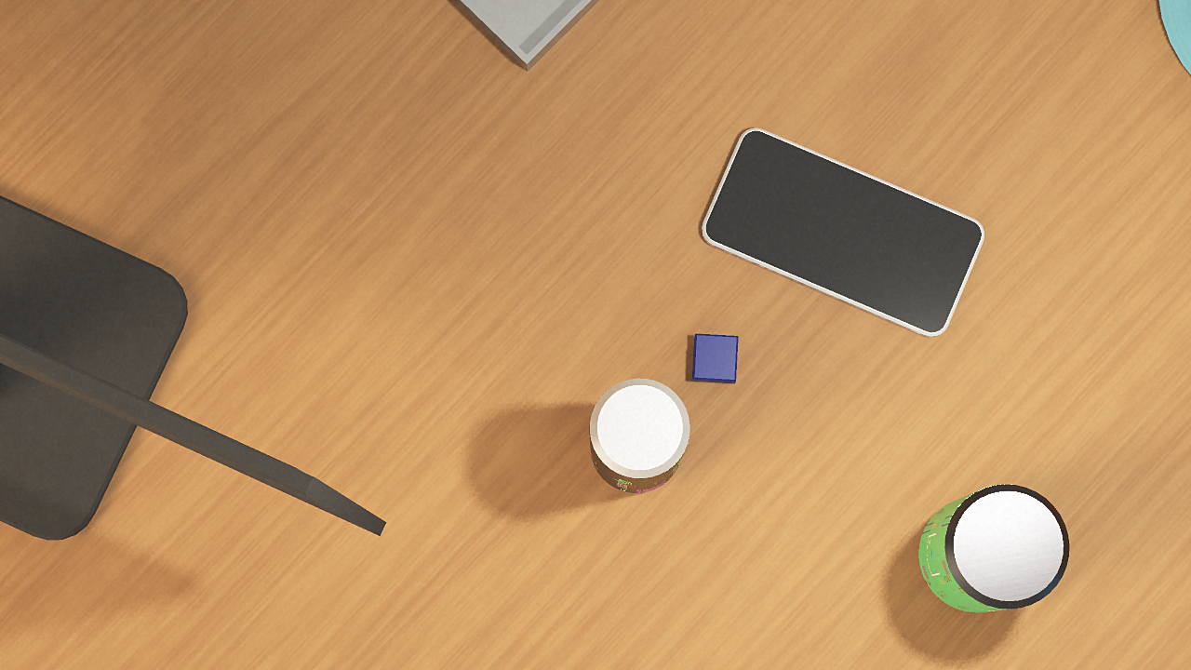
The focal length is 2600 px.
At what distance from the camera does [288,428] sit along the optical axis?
1505 millimetres

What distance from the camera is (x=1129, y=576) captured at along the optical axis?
1494 mm

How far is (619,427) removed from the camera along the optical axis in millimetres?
1370

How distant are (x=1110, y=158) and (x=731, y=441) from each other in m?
0.28

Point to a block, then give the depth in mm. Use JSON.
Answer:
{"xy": [715, 358], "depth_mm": 1496}

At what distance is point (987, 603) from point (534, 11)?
0.44 meters

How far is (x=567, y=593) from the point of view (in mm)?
1493

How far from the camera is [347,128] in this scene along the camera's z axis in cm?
152.6

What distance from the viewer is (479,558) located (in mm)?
1495

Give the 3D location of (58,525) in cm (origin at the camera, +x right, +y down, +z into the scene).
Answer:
(-30.7, 10.9, 148.8)

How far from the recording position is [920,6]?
5.035 ft

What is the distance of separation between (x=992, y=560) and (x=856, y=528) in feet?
0.45

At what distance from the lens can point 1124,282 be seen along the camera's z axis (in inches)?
59.63

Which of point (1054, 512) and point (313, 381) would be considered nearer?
point (1054, 512)

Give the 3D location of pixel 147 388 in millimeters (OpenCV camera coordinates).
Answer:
(-258, 31, 1497)

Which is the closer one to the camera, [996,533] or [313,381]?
[996,533]

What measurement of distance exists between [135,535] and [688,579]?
0.32 m

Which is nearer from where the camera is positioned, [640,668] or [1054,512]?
[1054,512]
